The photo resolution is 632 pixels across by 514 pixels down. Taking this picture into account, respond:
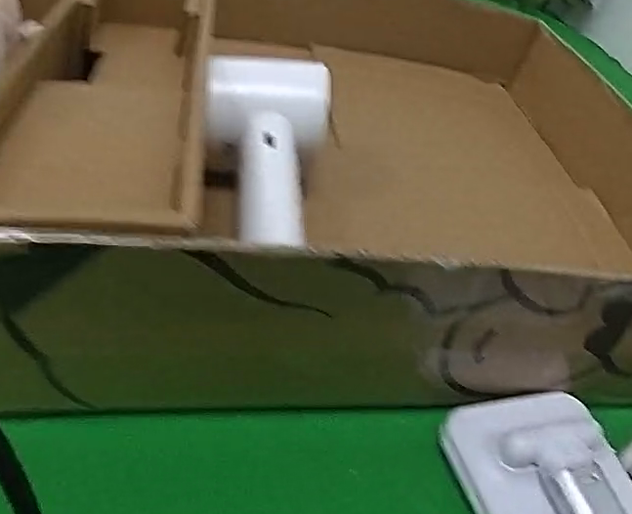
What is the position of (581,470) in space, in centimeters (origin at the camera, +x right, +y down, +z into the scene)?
(8.5, 6.6, 16.8)

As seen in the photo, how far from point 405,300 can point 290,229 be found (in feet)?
0.188

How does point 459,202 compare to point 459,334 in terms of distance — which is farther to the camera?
point 459,202

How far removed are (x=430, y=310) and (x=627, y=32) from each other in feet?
3.078

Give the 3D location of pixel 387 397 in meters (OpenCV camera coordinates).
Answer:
(0.024, 0.047, 0.196)

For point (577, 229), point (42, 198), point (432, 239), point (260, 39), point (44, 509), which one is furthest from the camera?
point (260, 39)

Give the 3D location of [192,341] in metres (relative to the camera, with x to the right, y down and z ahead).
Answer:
(-0.035, 0.022, 0.165)

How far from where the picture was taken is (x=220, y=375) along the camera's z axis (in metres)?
0.176

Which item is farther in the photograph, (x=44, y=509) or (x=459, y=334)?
(x=459, y=334)

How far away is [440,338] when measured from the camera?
18.1cm

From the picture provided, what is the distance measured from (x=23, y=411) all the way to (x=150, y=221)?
78 mm

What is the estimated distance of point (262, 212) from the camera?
210 mm

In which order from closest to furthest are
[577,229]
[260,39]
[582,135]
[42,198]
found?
[42,198] → [577,229] → [582,135] → [260,39]

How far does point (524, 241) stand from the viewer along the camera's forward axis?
11.63 inches

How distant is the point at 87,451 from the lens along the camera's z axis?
165 mm

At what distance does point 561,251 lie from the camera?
298 mm

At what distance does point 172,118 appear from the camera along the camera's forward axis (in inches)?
8.80

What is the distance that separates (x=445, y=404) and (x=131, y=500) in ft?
0.370

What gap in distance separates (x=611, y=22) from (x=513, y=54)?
2.003 feet

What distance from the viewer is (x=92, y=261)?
0.141m

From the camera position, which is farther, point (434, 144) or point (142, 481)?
point (434, 144)

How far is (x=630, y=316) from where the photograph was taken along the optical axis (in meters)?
0.188

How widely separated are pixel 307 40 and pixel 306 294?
34.1 centimetres
